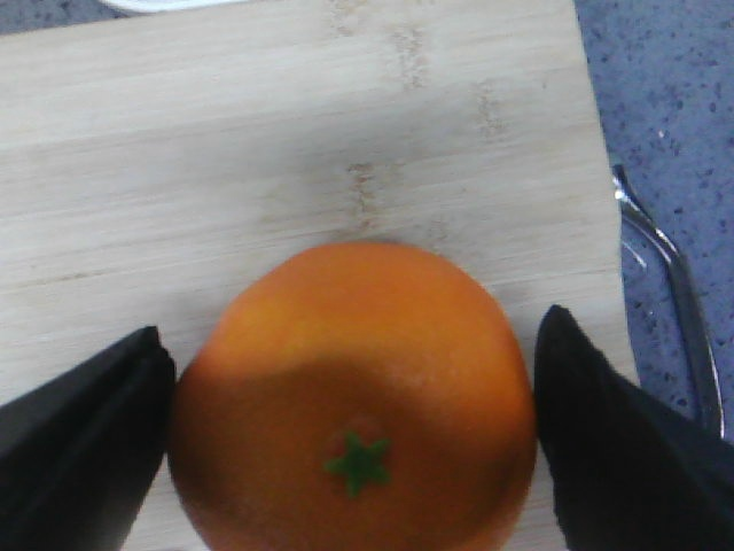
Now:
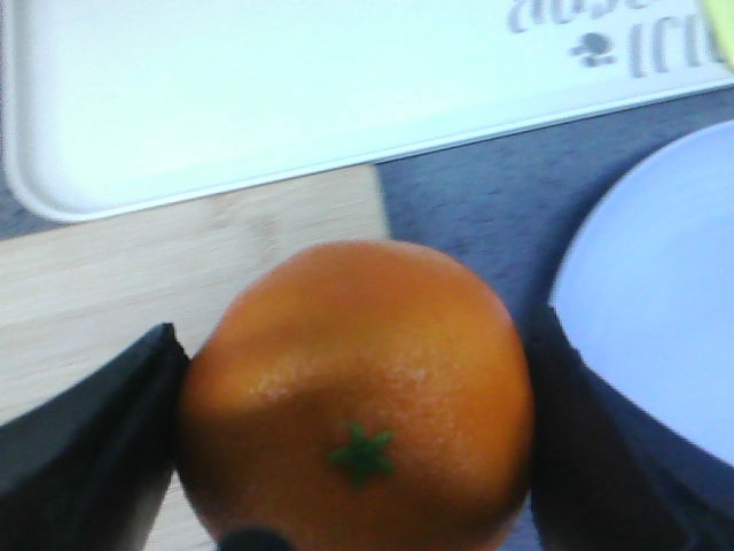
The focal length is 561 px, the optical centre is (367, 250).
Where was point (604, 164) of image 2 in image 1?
out of view
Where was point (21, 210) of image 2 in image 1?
[71, 2]
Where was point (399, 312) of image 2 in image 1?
moved
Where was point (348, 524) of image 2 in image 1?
moved
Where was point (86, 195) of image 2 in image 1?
out of view
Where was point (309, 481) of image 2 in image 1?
moved
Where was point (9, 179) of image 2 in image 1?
out of view
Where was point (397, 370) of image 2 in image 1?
moved
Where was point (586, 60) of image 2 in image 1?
out of view
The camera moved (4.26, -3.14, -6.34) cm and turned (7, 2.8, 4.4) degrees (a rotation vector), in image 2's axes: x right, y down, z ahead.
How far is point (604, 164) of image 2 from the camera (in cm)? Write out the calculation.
In image 1: out of view, so can't triangulate
Depth ≈ 26.8 cm
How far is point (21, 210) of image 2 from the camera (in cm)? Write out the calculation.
In image 1: (71, 2)
Lens distortion: small
Without the rotation = (71, 2) rotated by (-7, -2.8, -4.4) degrees = (33, 98)
Shift in y = 98 - 210 = -112 px
Pixels from centre = 98 - 250 = -152 px
Depth = (focal length * move down - pixels from centre * move ahead) / shift = (561 * (-3.14) - (-152) * (-6.34)) / (-112) = (-1761.54 - 963.68) / (-112) = -2725.22 / (-112) = 24.3 cm
